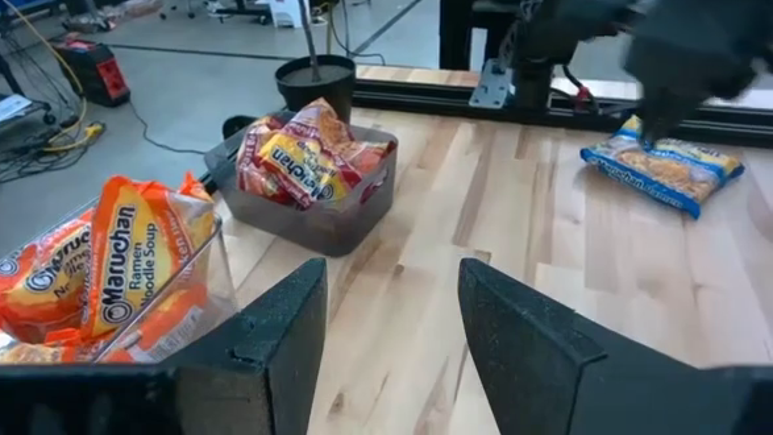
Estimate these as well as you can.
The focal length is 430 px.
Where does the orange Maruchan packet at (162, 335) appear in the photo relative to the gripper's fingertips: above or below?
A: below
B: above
A
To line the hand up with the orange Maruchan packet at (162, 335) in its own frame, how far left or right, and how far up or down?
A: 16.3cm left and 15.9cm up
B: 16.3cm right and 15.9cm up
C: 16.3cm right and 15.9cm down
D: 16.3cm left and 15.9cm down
D
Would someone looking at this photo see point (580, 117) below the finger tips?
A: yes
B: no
B
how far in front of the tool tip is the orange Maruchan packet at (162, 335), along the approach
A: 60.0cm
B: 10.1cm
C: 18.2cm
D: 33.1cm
C
